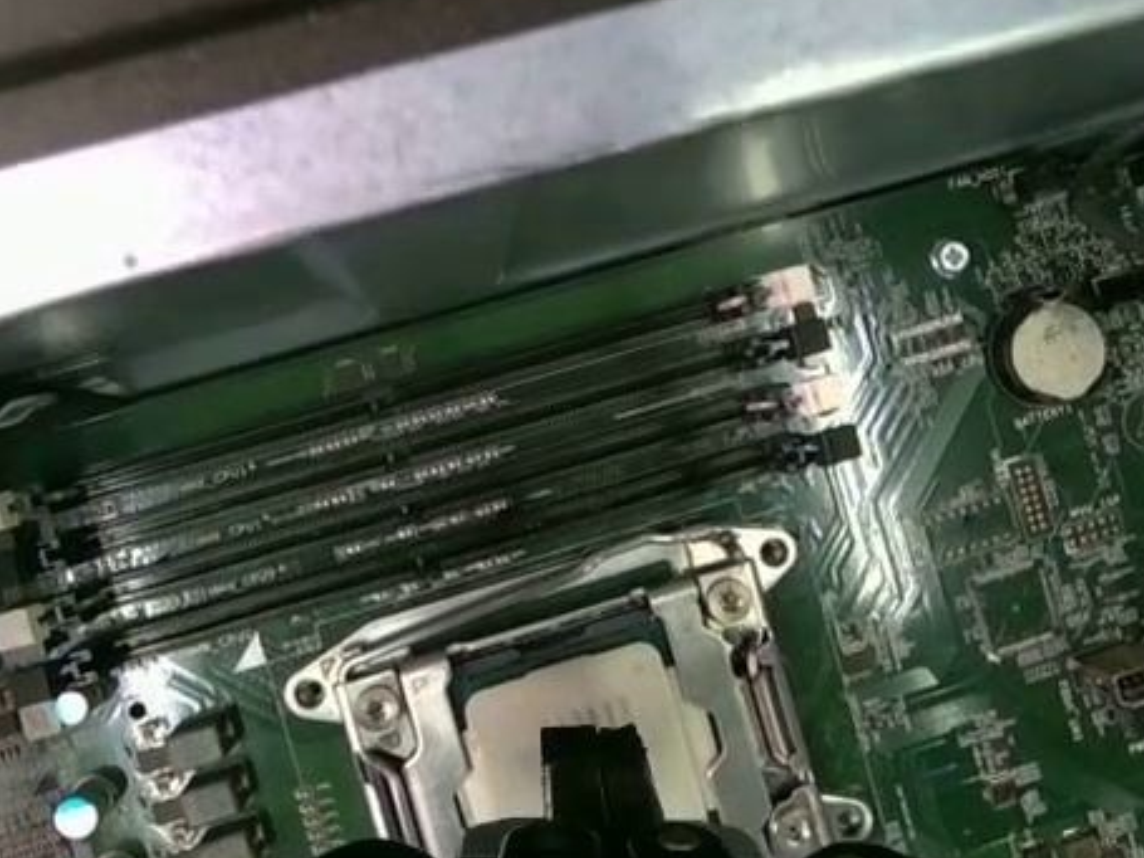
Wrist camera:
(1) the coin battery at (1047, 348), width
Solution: 2.4cm
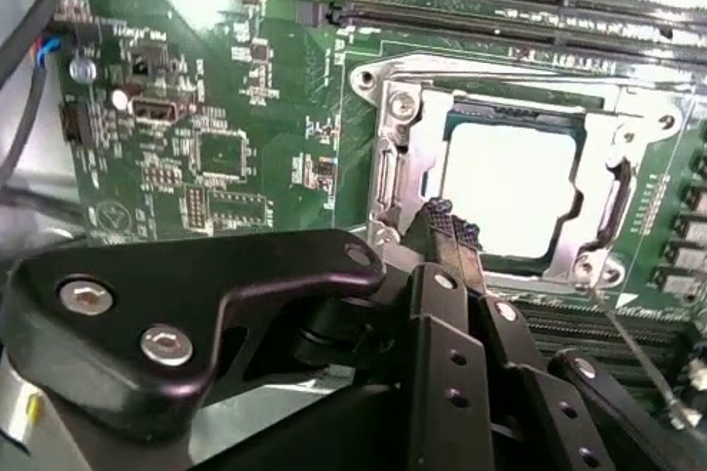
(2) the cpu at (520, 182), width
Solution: 4.1cm
